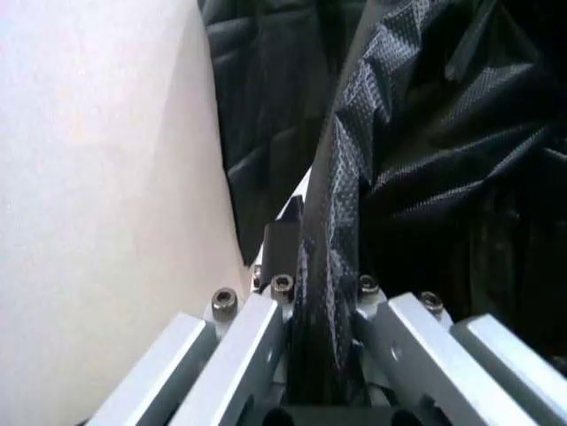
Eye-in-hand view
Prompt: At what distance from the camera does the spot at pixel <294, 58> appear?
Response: about 393 millimeters

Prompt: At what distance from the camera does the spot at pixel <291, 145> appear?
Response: about 429 millimeters

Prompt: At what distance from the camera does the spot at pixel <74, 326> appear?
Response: about 385 millimeters

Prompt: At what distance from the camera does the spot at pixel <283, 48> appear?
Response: about 378 millimeters

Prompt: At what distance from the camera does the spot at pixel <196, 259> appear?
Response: about 432 millimeters

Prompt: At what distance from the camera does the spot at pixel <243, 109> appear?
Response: about 346 millimeters

